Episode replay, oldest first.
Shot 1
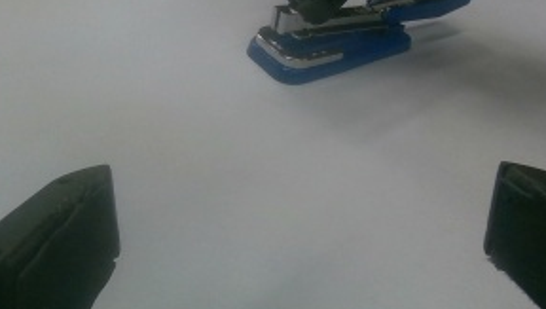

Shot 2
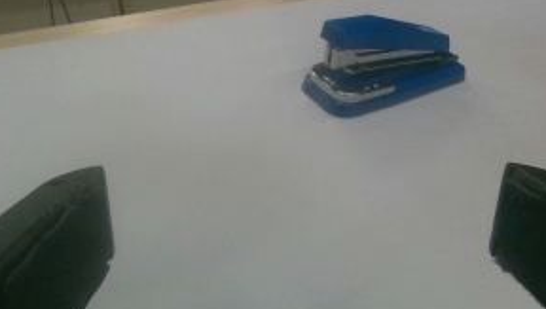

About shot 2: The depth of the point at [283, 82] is 329 mm.
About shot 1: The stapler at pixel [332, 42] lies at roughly 295 mm from the camera.
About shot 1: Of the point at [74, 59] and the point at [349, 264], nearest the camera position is the point at [349, 264].
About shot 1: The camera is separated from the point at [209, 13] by 342 mm.
